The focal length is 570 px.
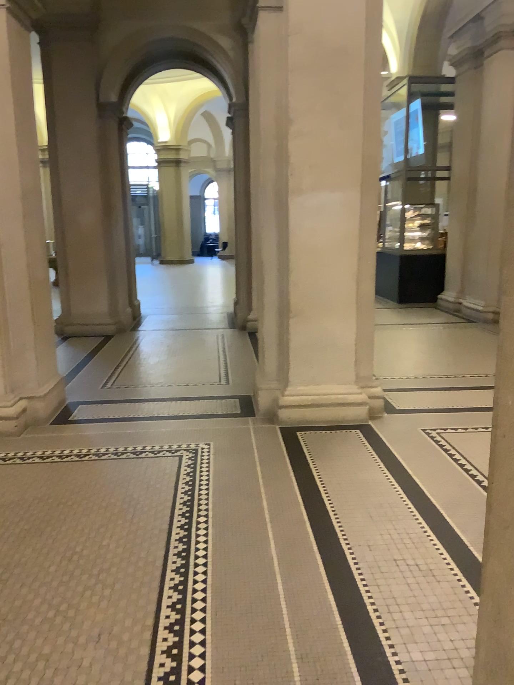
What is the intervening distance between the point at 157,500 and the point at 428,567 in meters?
1.46

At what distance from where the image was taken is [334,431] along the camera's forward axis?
4211 millimetres

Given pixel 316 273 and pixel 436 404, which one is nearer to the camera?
pixel 316 273

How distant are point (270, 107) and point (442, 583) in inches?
131

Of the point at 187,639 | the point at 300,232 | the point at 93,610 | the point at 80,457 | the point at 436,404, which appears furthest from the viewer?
the point at 436,404

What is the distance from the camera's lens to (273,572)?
98.2 inches

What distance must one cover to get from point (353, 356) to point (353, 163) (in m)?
1.45

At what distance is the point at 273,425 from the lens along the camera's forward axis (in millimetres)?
4316

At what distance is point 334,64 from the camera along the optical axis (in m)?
3.98

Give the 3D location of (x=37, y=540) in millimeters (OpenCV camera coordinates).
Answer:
(-1064, 1002, 2770)

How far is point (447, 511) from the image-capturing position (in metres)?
3.02

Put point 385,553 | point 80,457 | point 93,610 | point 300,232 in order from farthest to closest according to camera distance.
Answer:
point 300,232 > point 80,457 > point 385,553 > point 93,610

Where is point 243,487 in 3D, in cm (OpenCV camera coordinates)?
(-7, 89, 331)

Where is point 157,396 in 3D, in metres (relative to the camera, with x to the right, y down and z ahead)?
(-0.84, 0.52, 4.88)

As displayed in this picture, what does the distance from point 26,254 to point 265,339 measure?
1967 millimetres

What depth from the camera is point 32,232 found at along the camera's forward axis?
437 centimetres

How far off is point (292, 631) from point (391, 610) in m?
0.42

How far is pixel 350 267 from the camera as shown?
425cm

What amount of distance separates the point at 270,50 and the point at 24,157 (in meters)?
1.97

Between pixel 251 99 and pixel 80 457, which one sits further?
pixel 251 99

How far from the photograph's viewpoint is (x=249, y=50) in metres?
4.25

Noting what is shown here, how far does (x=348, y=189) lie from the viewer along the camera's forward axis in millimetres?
4145

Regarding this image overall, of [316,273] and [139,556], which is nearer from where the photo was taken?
[139,556]
